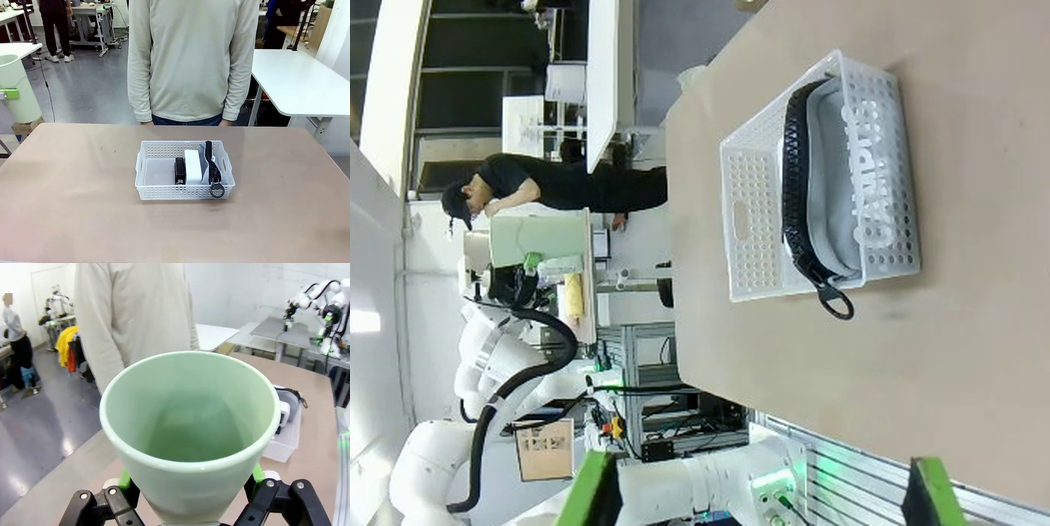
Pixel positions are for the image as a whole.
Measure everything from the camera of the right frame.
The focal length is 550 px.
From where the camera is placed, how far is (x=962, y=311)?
0.431 metres

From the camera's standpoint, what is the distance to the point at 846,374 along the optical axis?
0.614 meters

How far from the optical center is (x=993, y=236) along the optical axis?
394 mm

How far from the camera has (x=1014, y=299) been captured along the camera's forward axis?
374 millimetres

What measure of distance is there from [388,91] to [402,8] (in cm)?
74.0

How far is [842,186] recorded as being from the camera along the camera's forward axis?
1.559ft

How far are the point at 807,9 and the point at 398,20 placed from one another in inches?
177.63

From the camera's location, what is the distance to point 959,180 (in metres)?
0.425

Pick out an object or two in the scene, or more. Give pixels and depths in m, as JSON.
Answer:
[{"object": "basket", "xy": [752, 214], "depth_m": 0.734}, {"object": "grey pouch", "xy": [828, 184], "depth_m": 0.482}]

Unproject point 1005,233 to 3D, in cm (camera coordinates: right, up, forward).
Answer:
(23.4, 2.6, 38.1)

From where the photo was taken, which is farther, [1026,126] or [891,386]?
[891,386]

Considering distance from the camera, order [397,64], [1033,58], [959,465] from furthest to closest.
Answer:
1. [397,64]
2. [959,465]
3. [1033,58]

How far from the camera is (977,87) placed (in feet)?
1.288

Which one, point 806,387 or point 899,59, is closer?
point 899,59

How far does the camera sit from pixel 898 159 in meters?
0.475

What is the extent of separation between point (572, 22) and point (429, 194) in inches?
70.61

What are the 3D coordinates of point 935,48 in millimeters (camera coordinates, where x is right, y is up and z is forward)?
(204, 192, 432)

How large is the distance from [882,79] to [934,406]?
0.308 meters
